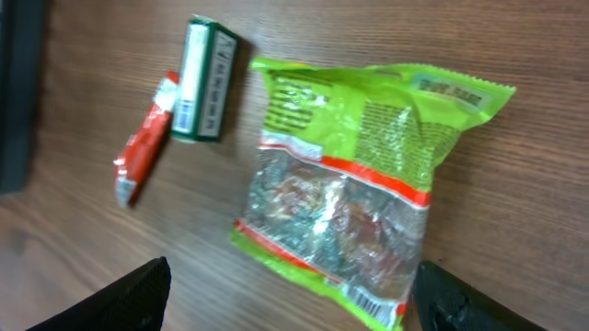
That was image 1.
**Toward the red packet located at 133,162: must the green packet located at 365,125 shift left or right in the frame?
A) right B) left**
B) left

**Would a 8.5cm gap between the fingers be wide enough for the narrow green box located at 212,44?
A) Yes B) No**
A) Yes

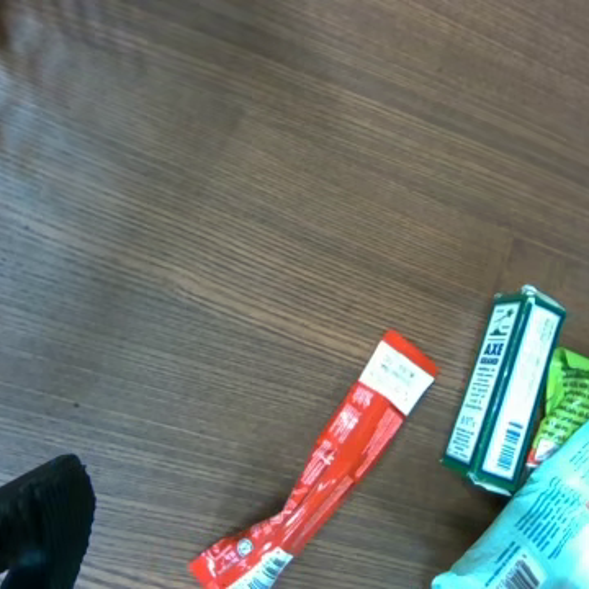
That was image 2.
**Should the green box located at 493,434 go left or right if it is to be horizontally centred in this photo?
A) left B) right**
A) left

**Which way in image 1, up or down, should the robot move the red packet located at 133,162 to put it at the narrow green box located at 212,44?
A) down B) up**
B) up

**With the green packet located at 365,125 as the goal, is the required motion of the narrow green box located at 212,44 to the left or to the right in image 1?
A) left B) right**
B) right

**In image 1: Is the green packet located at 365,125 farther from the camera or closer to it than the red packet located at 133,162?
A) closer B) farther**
A) closer

